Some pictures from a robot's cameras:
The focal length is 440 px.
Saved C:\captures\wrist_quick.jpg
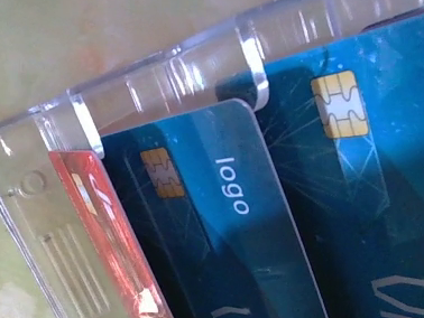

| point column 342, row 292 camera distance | 0.088 m |
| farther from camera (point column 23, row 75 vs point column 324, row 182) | Point column 23, row 75 |
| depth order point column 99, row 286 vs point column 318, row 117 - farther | Point column 99, row 286 |
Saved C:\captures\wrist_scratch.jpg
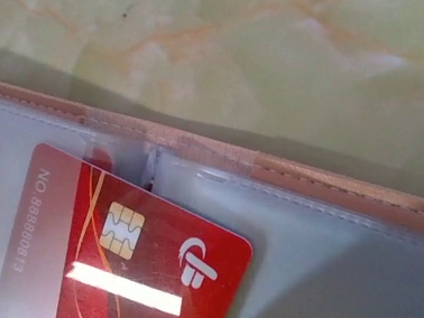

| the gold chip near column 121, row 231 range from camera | 0.092 m |
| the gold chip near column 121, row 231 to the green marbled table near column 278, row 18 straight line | 0.054 m |
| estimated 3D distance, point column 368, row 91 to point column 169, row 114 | 0.043 m |
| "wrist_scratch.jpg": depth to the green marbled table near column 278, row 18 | 0.090 m |
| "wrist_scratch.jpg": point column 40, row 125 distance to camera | 0.098 m |
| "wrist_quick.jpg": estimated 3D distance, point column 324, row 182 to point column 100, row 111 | 0.074 m |
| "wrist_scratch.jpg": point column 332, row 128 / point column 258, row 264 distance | 0.030 m |
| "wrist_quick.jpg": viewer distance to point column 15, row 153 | 0.124 m |
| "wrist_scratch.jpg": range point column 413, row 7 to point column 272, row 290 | 0.057 m |
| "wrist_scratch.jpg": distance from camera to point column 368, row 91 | 0.084 m |
